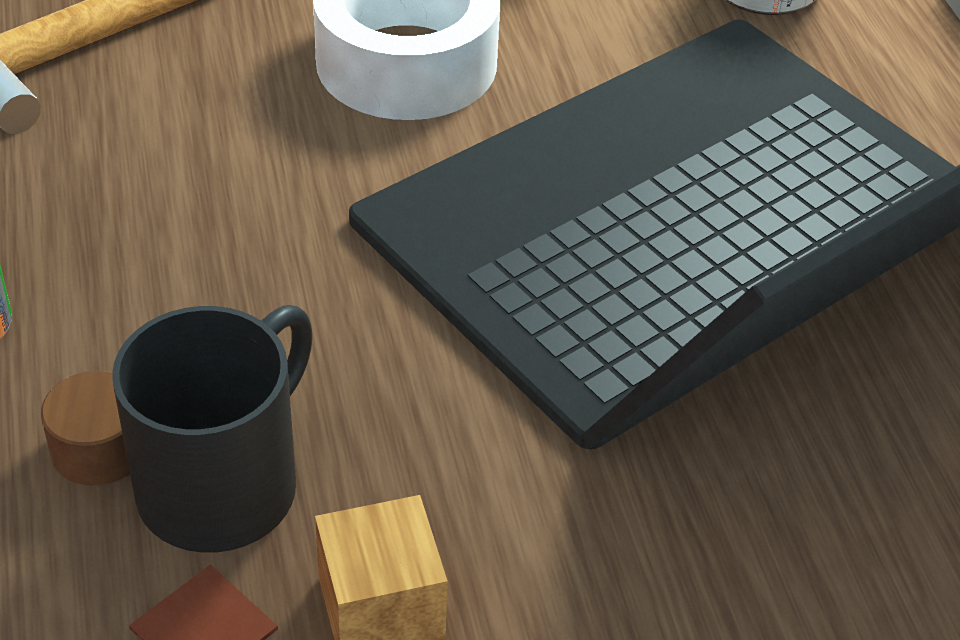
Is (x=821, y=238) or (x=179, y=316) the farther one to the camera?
(x=821, y=238)

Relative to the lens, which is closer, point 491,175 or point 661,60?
point 491,175

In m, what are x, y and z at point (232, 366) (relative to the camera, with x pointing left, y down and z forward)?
(0.117, 0.022, 0.775)

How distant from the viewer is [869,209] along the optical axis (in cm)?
92.0

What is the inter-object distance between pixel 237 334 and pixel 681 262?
25.8 cm

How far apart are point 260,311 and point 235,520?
0.15 m

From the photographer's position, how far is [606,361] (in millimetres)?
834

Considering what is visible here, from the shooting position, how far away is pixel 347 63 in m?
0.96

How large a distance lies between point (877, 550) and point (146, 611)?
1.114 ft

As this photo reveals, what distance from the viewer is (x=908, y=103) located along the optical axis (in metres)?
1.01

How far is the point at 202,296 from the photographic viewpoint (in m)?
0.87

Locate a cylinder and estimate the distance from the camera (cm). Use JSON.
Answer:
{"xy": [85, 429], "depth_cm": 76.6}

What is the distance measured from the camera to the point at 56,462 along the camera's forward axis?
781 millimetres

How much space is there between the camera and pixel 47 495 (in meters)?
0.78

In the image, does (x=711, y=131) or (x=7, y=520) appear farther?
(x=711, y=131)

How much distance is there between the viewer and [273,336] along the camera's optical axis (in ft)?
2.42

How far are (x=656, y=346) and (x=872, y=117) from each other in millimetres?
239

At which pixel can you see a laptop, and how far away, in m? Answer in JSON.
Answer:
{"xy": [661, 226], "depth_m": 0.904}

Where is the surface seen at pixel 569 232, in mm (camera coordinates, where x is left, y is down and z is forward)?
(-49, -48, 898)
